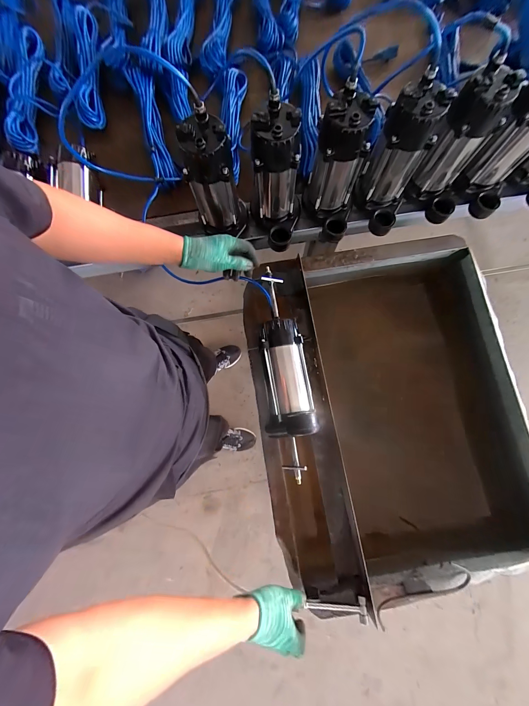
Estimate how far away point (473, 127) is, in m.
0.51
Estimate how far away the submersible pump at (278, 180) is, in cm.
55.2
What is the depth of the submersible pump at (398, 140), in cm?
55.9
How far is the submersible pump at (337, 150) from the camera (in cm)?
56.1
